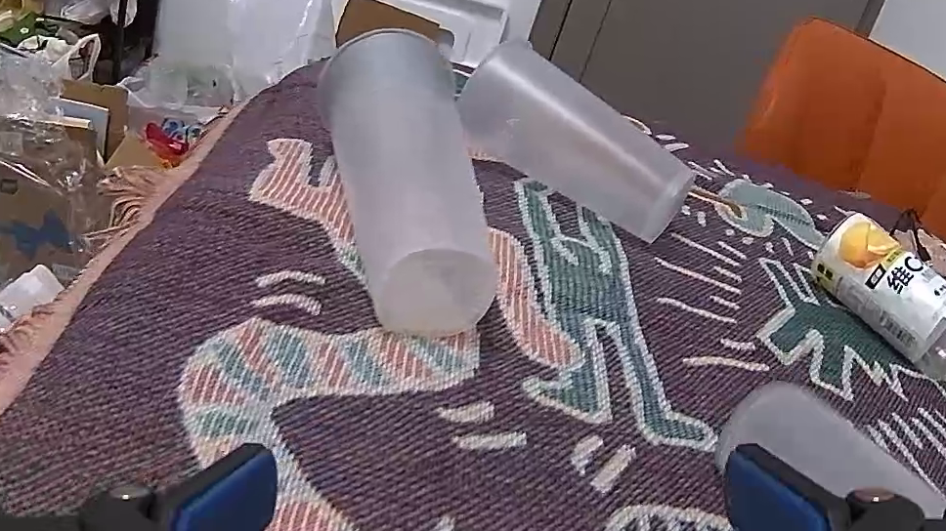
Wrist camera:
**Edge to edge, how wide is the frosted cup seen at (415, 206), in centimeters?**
6.2

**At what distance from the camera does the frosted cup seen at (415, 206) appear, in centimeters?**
31.0

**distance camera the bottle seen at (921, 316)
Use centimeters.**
42.7

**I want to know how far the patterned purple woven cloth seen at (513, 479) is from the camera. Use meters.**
0.272

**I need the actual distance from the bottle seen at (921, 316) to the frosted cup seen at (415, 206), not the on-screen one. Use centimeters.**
34.0

